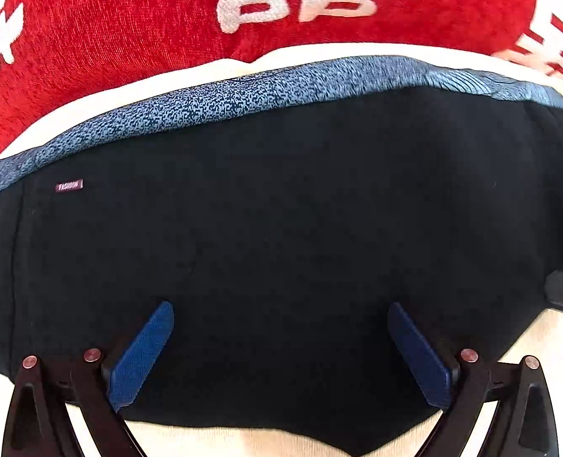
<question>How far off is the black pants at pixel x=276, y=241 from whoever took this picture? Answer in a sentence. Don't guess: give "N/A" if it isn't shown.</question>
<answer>The distance between the camera and the black pants at pixel x=276, y=241 comes out to 4.7 in.</answer>
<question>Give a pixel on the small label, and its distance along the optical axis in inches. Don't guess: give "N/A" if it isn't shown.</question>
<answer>x=69, y=186, 5.3 in</answer>
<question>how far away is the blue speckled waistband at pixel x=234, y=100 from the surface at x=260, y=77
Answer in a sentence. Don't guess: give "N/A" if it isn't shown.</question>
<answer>The real-world distance between the surface at x=260, y=77 and the blue speckled waistband at pixel x=234, y=100 is approximately 0.9 in.</answer>
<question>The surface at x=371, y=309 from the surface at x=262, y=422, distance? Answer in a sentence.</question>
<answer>The vector from the surface at x=371, y=309 to the surface at x=262, y=422 has a length of 2.9 in.</answer>
